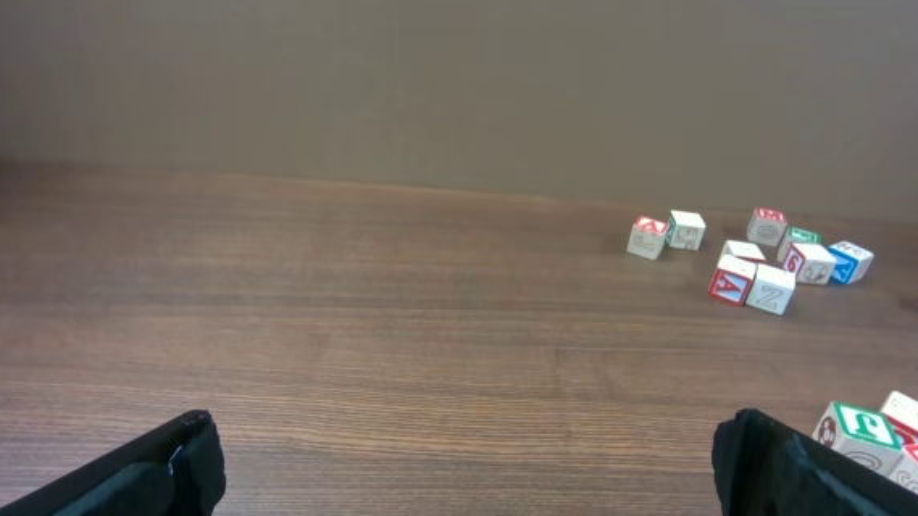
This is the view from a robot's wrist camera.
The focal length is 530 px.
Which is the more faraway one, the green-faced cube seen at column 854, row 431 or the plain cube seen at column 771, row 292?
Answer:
the plain cube
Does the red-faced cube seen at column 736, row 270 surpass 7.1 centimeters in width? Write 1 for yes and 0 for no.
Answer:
0
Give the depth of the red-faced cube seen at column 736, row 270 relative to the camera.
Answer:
44.9 centimeters
